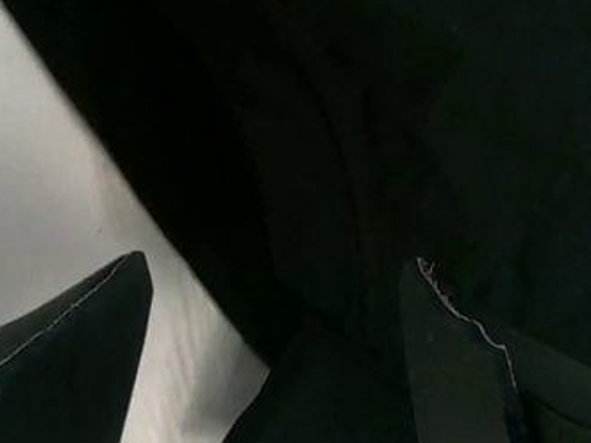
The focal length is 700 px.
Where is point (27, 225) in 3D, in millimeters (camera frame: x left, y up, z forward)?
(73, -1, 192)

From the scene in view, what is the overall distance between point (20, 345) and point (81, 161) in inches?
4.34

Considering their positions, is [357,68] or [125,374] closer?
[125,374]

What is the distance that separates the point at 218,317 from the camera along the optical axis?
0.717ft

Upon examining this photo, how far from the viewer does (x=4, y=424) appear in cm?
7.9

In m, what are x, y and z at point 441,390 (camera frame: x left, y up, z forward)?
(-0.023, -0.027, 0.112)

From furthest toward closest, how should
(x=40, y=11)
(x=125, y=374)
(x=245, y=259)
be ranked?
(x=245, y=259)
(x=40, y=11)
(x=125, y=374)

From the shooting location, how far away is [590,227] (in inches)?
8.84

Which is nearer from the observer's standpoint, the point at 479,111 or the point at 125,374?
the point at 125,374

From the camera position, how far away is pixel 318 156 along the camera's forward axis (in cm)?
19.8

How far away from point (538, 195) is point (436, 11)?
0.07 metres

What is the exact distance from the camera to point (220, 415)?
222 mm

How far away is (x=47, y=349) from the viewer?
94 millimetres

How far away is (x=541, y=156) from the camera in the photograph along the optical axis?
21.7 centimetres

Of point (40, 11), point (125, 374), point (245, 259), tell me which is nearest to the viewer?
point (125, 374)

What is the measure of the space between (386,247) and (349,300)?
19 mm

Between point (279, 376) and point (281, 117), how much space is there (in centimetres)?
7.5

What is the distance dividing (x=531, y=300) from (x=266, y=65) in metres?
0.11

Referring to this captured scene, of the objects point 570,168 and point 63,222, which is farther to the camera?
point 570,168

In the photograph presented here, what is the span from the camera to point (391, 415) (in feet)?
0.70

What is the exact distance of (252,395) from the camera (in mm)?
226

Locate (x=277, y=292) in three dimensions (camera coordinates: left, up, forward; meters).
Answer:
(0.005, -0.021, 0.209)

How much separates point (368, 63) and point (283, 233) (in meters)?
0.05
